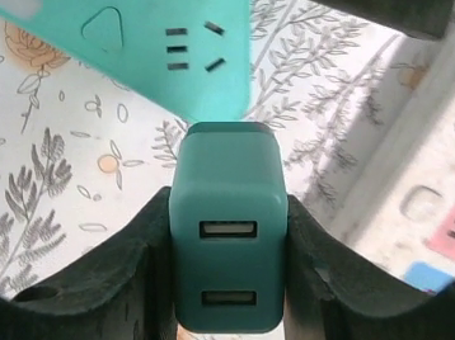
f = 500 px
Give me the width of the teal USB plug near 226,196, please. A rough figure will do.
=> 25 millimetres
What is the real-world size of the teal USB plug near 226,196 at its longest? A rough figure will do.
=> 54 millimetres
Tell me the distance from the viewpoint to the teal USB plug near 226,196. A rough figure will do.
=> 106 millimetres
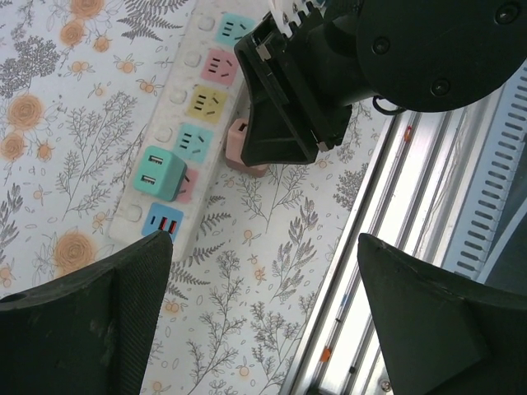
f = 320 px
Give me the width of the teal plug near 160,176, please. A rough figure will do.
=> 42 millimetres
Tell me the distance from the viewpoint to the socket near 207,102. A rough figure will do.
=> 323 millimetres
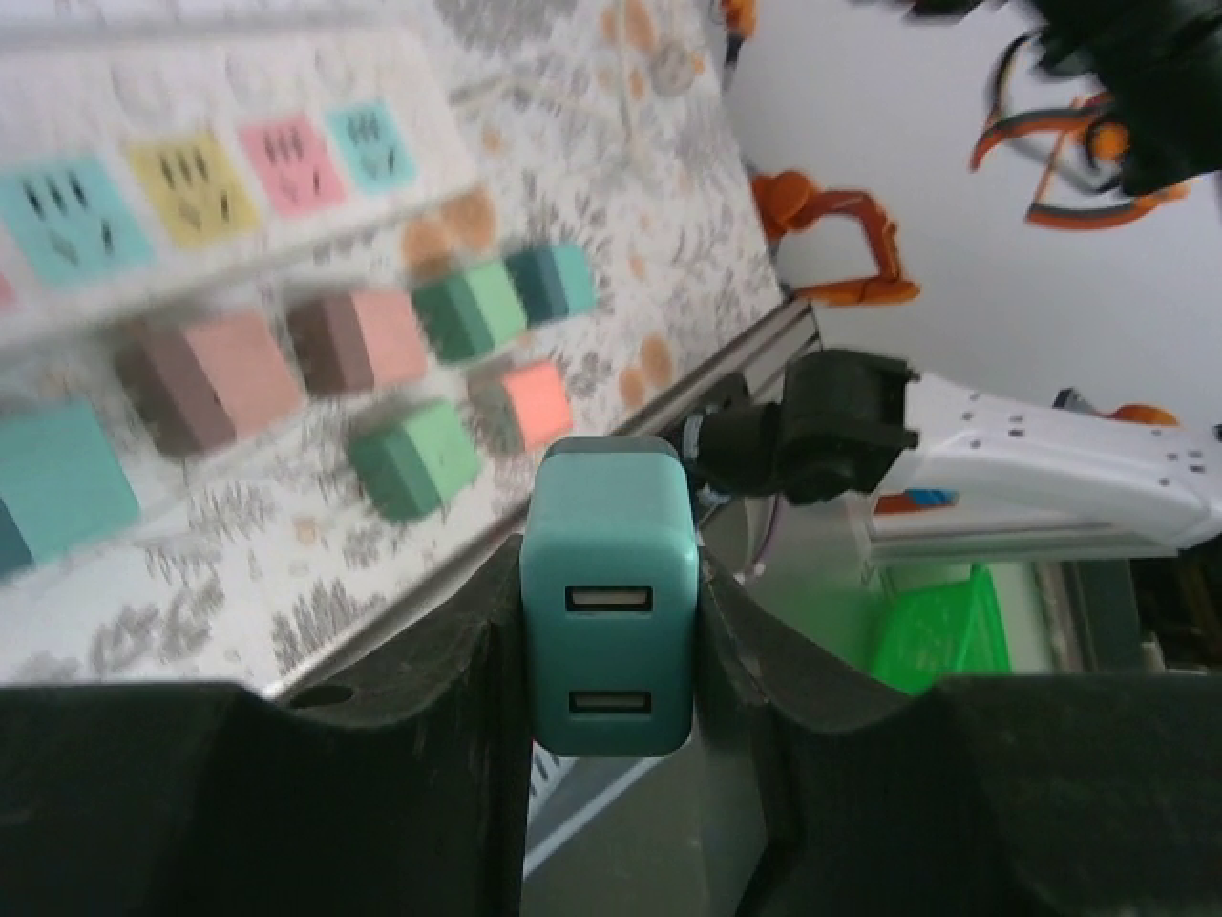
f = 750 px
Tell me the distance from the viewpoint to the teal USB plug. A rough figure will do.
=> 106 millimetres
